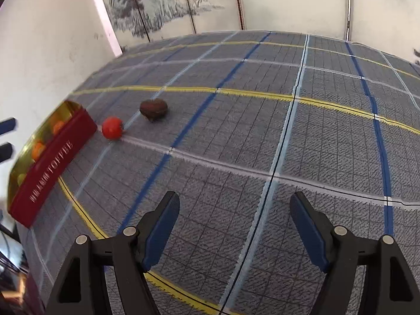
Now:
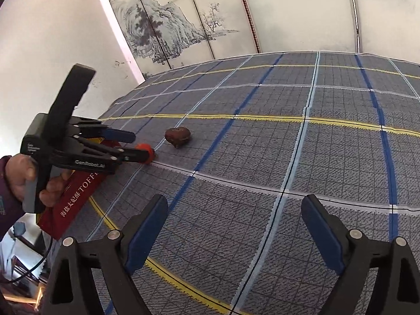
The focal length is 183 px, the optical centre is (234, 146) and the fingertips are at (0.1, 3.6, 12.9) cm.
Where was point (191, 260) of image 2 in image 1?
[170, 254]
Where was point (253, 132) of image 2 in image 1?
[237, 108]
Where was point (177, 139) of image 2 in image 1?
[153, 112]
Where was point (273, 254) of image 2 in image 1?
[264, 247]
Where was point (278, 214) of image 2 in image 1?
[268, 201]
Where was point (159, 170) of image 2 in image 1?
[131, 147]
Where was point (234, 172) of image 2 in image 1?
[216, 151]
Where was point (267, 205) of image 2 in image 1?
[255, 190]
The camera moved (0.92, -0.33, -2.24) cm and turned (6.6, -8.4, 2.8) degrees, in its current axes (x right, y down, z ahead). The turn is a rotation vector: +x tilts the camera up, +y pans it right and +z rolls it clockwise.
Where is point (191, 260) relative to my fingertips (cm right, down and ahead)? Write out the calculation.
Same point in image 1: (170, 254)
Lens distortion: too large to triangulate
Estimated depth ≈ 12.9 cm
Right of the camera ≈ -3.6 cm
Down from the camera ≈ 9.6 cm
From the fingertips = (right, down, depth) − fingertips = (-3.6, 9.6, 12.9) − (0.1, 3.6, 12.9) = (-3.7, 6.0, 0.0) cm
Would closing now pinch that exact spot? no
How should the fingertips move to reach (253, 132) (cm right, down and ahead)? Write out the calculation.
Same point in image 1: (237, 108)
Lens distortion: small
With the camera's turn undone = (237, 108) rotated by (-6.6, 8.4, -2.8) degrees = (262, 129)
Shift in x = 262 − 253 = 9 px, too small to triangulate
Estimated depth ≈ 23.3 cm
Right of the camera = (x − centre x) × depth ÷ focal length = (253 − 234) × 23.3 ÷ 183 = 2.4 cm
Down from the camera = (y − centre y) × depth ÷ focal length = (132 − 146) × 23.3 ÷ 183 = -1.8 cm
From the fingertips = (right, down, depth) − fingertips = (2.4, -1.8, 23.3) − (0.1, 3.6, 12.9) = (2.3, -5.4, 10.4) cm
Would closing now pinch that exact spot? no
